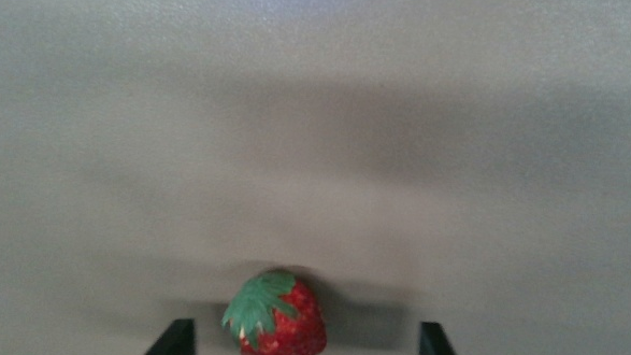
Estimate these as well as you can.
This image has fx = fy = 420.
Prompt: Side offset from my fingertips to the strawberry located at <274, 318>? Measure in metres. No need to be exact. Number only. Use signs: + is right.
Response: -0.01

